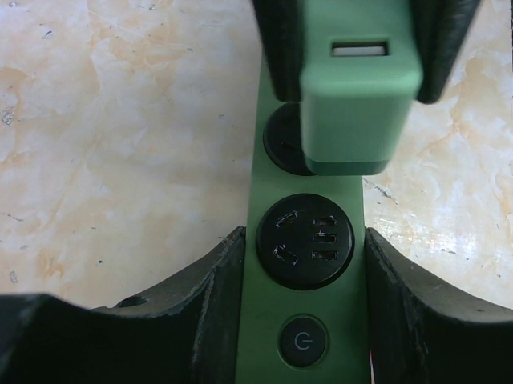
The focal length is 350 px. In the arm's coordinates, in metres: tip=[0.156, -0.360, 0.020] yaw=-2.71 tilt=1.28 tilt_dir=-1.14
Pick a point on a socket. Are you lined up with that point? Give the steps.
Socket: pixel (305, 231)
Where the gripper would land if lowered vertically: (305, 236)
Error right in the picture: about 0.001 m
Error up in the picture: about -0.005 m
Picture right, in the arm's axes = (cos(yaw), sin(yaw)) = (cos(-2.71), sin(-2.71)) = (-0.908, -0.418)
Picture up, in the arm's axes = (-sin(yaw), cos(yaw)) = (0.418, -0.908)
Move = error right * picture right + error up * picture up = 0.001 * (-0.908, -0.418) + (-0.005) * (0.418, -0.908) = (-0.003, 0.004) m
Target = tip + move = (0.156, -0.360) + (-0.003, 0.004) = (0.153, -0.356) m
Distance to move = sqrt((-0.003)^2 + 0.004^2) = 0.005 m
Lined up (within 0.02 m)? 0.005 < 0.02, so yes
